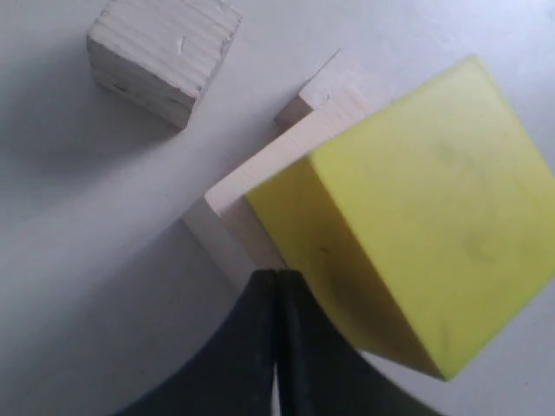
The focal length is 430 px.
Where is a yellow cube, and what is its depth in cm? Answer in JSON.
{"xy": [414, 221], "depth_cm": 10.1}
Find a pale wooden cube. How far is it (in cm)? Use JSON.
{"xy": [157, 51], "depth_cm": 18.1}
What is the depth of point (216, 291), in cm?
22.0
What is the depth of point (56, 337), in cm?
19.5
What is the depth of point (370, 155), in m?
0.101
